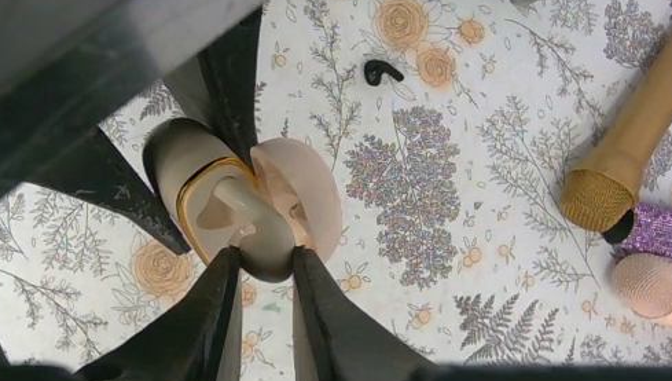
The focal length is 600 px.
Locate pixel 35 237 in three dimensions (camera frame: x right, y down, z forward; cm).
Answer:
(-19.2, 3.0, 35.9)

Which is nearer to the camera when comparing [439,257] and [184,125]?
[184,125]

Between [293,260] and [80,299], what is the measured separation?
285 mm

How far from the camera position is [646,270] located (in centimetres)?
46.6

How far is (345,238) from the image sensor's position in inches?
16.74

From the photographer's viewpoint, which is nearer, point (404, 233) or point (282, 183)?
point (282, 183)

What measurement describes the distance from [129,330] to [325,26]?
0.804 ft

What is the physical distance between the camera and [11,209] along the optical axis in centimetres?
35.4

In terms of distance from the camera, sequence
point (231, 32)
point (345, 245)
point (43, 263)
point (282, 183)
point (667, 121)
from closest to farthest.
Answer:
1. point (231, 32)
2. point (282, 183)
3. point (43, 263)
4. point (345, 245)
5. point (667, 121)

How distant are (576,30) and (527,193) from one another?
131mm

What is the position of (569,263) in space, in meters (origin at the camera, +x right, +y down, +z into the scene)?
(0.180, 0.057, 0.485)

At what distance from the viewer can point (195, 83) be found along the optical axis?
0.14m

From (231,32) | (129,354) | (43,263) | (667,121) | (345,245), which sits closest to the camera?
(129,354)

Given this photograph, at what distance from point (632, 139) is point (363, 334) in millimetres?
426

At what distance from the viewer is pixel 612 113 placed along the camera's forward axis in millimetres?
491

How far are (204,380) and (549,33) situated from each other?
460 mm

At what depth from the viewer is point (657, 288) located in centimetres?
46.0

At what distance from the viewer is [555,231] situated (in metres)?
0.48

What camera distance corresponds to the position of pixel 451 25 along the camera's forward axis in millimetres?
443

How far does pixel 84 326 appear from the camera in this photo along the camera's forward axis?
1.218 ft

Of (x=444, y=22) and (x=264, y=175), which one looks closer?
(x=264, y=175)

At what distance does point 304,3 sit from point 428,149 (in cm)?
13.6

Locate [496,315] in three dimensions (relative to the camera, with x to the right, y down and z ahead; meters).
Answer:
(0.120, 0.095, 0.467)
